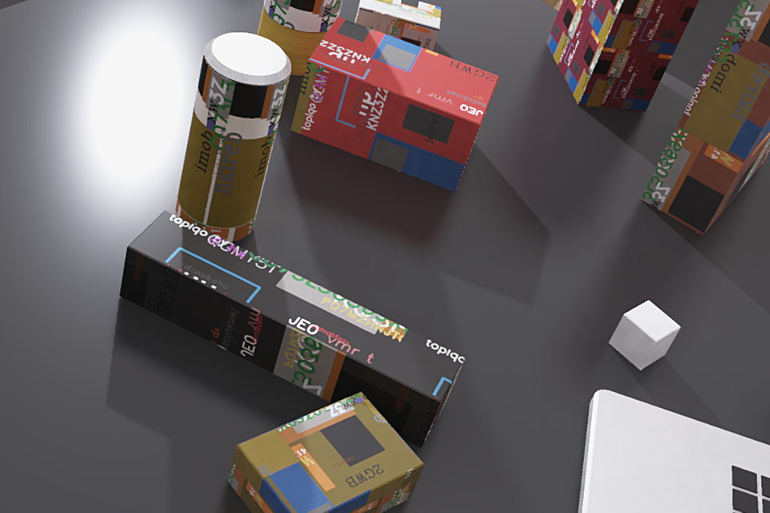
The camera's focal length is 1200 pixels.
depth from camera for the can at (232, 133)
Use a full sentence.
The can at (232, 133) has a depth from the camera of 72.7 centimeters.
Find the depth of the box at (402, 20). Use a full sentence.
From where the picture was taken, the box at (402, 20) is about 101.4 centimeters away.
For this image, determine the depth of the surface at (261, 319). Use a full sentence.
From the viewpoint of this photo, the surface at (261, 319) is 69.5 centimeters away.
I want the one farther from the camera, the surface at (674, 104) or the surface at (686, 42). Use a full sentence.
Of the surface at (674, 104) and the surface at (686, 42), the more distant from the viewpoint is the surface at (686, 42).
Identify the one closer to the camera: the surface at (454, 137) or the surface at (613, 419). Use a full sentence.
Of the two, the surface at (454, 137) and the surface at (613, 419), the one nearest the camera is the surface at (613, 419).
From the camera's point of view, is the cube at (644, 335) more than 40 centimeters away?
yes
Which of the surface at (744, 123) and the surface at (615, 108) is at the greater distance from the camera? Use a full sentence.
Of the surface at (744, 123) and the surface at (615, 108), the more distant from the viewpoint is the surface at (615, 108).
